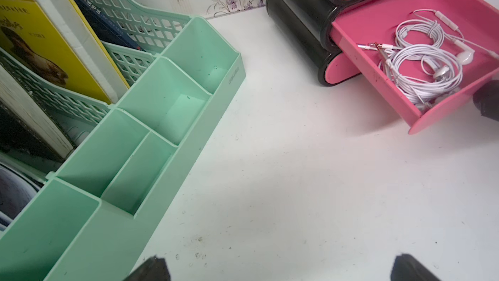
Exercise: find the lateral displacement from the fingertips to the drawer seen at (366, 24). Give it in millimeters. right: 107 millimeters
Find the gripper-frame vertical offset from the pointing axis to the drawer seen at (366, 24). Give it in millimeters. up: 66 millimeters
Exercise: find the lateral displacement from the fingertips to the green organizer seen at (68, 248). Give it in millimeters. left: 160 millimeters
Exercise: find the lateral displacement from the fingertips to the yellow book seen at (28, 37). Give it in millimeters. left: 298 millimeters
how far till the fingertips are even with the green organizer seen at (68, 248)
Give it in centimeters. 6.1 centimeters
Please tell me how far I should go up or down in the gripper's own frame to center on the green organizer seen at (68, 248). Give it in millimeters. down: 67 millimeters
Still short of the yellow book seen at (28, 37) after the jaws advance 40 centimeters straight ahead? no
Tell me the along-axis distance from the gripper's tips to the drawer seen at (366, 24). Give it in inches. 10.2 inches
